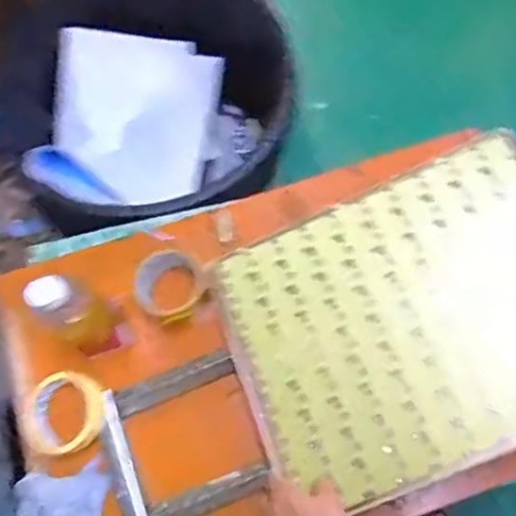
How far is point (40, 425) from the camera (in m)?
0.680
